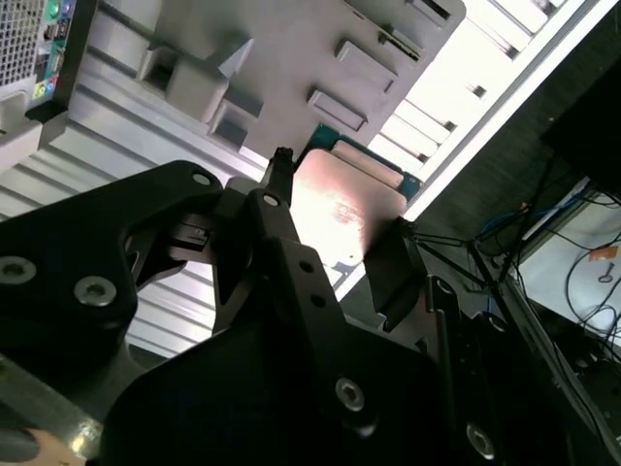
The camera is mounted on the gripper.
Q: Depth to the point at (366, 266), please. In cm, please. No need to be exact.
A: 16 cm
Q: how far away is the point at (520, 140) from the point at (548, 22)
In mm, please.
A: 1069 mm
